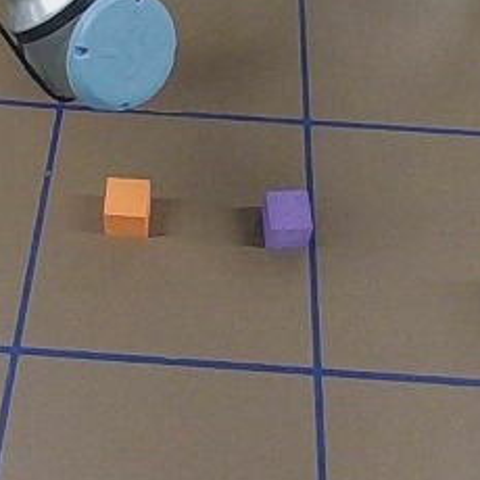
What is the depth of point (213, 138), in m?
1.214
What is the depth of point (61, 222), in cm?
113.0
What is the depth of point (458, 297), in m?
1.061
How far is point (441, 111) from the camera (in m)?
1.246
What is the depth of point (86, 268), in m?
1.086
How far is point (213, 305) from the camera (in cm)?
105.5
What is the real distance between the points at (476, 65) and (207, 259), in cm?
58.8
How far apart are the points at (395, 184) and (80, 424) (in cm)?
57.5
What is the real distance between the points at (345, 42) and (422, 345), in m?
0.534
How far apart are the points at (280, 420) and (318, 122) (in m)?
0.475
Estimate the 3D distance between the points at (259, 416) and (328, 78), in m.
0.568
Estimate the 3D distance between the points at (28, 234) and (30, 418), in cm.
26.0
